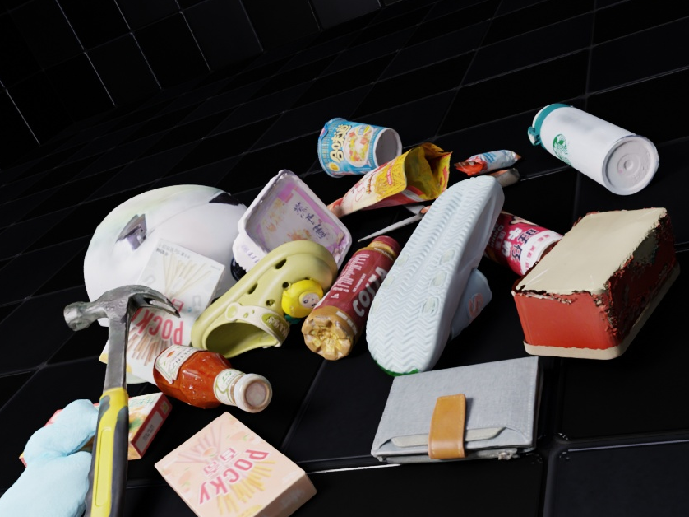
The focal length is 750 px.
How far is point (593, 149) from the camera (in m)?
0.884
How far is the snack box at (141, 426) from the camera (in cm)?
81.9
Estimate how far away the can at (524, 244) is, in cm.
77.8
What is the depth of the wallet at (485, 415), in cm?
60.9
